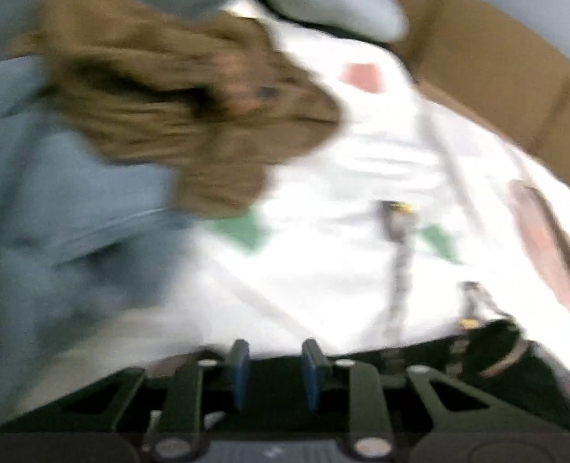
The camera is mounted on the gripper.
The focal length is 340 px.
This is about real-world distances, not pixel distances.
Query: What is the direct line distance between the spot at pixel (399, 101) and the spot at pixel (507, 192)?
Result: The straight-line distance between the spot at pixel (399, 101) and the spot at pixel (507, 192) is 189 millimeters.
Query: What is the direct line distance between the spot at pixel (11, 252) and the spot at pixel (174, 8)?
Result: The straight-line distance between the spot at pixel (11, 252) and the spot at pixel (174, 8) is 373 millimeters.
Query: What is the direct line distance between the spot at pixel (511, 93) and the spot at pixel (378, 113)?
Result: The straight-line distance between the spot at pixel (511, 93) and the spot at pixel (378, 113) is 370 millimeters.
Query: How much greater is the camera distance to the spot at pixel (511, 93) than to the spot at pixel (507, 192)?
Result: The camera's distance to the spot at pixel (511, 93) is greater than its distance to the spot at pixel (507, 192) by 129 millimeters.
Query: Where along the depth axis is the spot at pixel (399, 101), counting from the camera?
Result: The estimated depth of the spot at pixel (399, 101) from the camera is 417 millimeters.
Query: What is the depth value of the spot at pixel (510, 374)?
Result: The camera sees the spot at pixel (510, 374) at a depth of 215 millimeters.
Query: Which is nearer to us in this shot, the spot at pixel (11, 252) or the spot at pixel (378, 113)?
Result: Weighing the spot at pixel (11, 252) against the spot at pixel (378, 113) for camera distance, the nearer is the spot at pixel (11, 252).
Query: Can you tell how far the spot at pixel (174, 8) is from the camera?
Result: The spot at pixel (174, 8) has a depth from the camera of 374 millimeters.
